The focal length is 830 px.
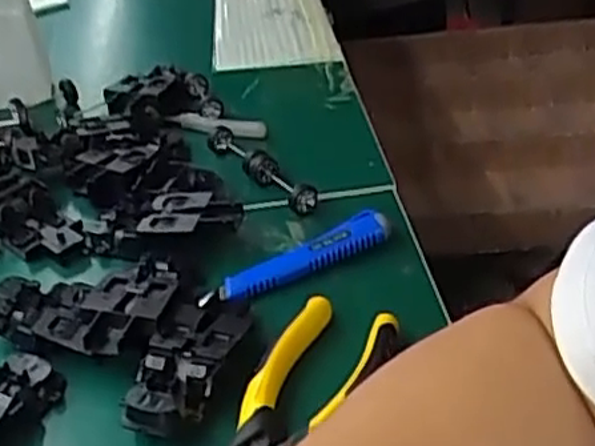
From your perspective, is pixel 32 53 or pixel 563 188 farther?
pixel 563 188

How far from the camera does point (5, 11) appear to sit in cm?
61.7

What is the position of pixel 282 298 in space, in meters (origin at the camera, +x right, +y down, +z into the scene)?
(-0.008, 0.043, 0.469)

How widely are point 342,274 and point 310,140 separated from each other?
22.5 cm

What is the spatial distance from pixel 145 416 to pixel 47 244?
175mm

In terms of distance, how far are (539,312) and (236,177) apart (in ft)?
0.895

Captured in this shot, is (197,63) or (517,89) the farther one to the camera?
(197,63)

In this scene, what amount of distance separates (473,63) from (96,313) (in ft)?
2.839

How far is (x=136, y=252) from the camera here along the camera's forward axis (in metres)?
0.505

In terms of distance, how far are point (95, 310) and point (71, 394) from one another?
1.77 inches

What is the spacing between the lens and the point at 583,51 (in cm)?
116.5

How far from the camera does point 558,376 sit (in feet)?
1.006

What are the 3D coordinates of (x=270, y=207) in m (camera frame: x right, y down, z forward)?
(-0.018, -0.010, 0.549)

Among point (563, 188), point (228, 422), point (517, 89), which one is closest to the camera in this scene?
point (228, 422)

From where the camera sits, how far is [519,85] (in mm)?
1104

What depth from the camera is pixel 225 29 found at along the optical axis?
72.3cm

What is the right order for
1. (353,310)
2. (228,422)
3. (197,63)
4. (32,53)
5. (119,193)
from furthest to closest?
(197,63) > (32,53) > (119,193) > (353,310) > (228,422)

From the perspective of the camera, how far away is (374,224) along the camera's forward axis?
1.633ft

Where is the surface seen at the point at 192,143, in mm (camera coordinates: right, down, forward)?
(-77, -58, 607)

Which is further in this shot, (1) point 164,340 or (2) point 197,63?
(2) point 197,63

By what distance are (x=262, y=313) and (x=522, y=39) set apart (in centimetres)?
84.3

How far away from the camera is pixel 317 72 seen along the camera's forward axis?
2.271 feet

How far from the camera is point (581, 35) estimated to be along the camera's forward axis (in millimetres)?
1140
